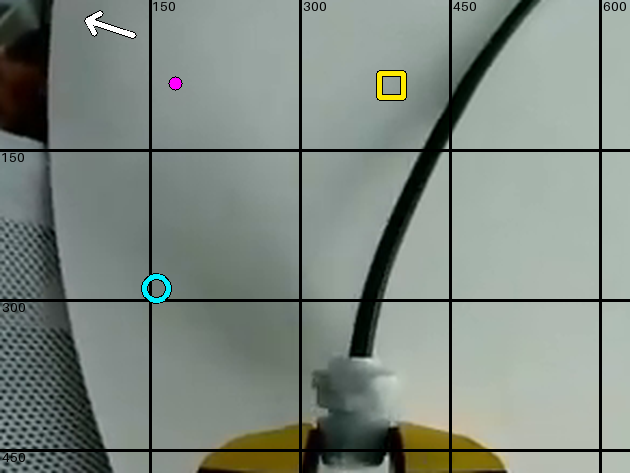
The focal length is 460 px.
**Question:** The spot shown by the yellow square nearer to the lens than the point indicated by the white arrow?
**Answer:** yes

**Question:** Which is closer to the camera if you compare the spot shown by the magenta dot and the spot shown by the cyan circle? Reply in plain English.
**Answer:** The spot shown by the cyan circle sits closer.

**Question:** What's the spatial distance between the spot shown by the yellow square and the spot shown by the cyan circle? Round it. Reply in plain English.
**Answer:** Straight line: 12 cm.

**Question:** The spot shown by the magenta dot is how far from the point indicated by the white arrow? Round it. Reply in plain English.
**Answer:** ~12 cm

